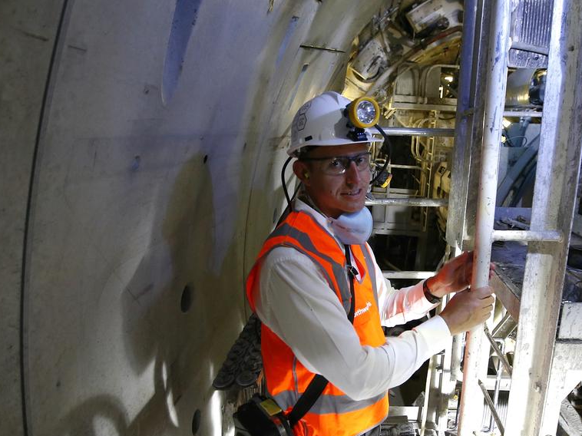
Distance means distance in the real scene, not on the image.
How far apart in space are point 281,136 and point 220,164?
1223mm

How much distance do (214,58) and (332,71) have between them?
278 cm

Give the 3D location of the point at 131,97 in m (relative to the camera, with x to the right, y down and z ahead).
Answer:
(-0.45, -0.34, 1.30)

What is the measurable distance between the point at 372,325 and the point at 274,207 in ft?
7.23

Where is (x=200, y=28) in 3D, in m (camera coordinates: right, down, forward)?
(-0.30, -0.63, 1.53)

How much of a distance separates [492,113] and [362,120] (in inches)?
20.3

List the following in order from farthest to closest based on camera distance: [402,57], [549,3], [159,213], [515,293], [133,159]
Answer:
[402,57] > [549,3] > [515,293] > [159,213] > [133,159]

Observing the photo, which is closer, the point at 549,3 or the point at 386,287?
the point at 386,287

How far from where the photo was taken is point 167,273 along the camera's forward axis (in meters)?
1.91

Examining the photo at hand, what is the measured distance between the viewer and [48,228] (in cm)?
112

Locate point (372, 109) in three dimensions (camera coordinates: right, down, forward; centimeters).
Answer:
(33, -45, 187)

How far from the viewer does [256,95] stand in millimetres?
2415

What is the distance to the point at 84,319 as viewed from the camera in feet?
4.44

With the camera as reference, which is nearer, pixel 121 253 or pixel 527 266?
pixel 121 253

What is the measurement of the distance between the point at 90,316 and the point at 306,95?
2832 mm

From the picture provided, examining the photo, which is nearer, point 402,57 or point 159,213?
point 159,213

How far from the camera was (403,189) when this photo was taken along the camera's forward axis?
29.3ft

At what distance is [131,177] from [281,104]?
168cm

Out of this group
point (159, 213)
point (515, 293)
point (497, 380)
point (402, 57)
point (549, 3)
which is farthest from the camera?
point (402, 57)

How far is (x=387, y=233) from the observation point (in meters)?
8.52

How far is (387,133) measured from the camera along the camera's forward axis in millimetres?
2560

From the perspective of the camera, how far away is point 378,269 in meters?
2.45

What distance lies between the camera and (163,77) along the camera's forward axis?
1.45 meters
